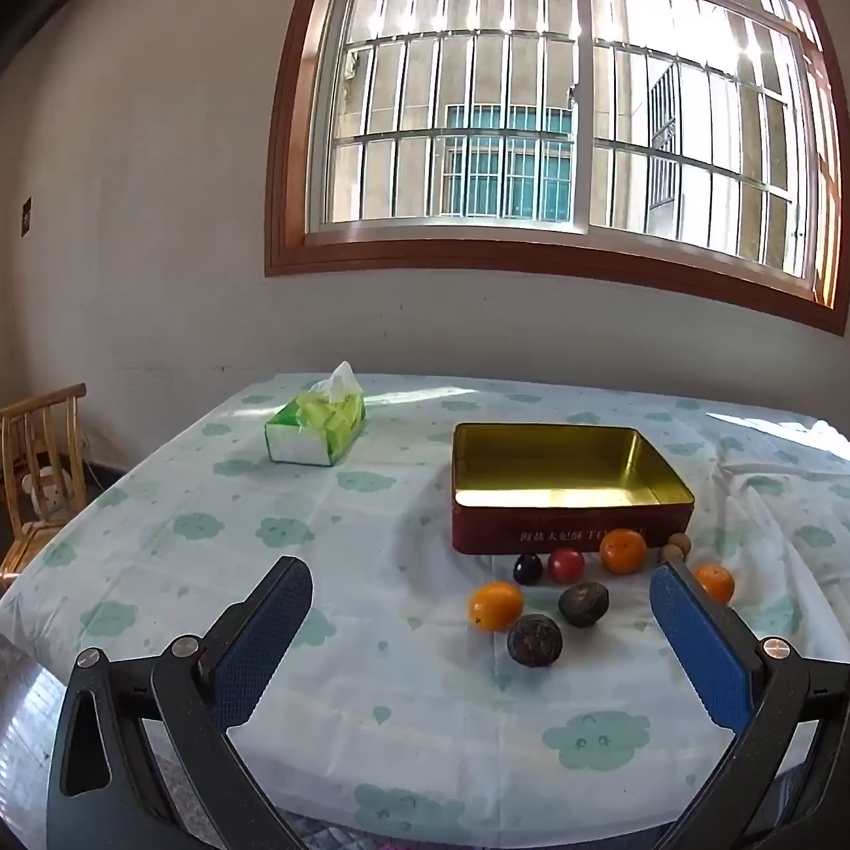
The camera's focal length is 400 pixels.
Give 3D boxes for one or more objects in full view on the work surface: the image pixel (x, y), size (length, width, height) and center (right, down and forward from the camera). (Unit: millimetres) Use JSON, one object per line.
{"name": "dark brown round fruit", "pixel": [534, 640], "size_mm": [34, 30, 24], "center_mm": [71, 149, 236]}

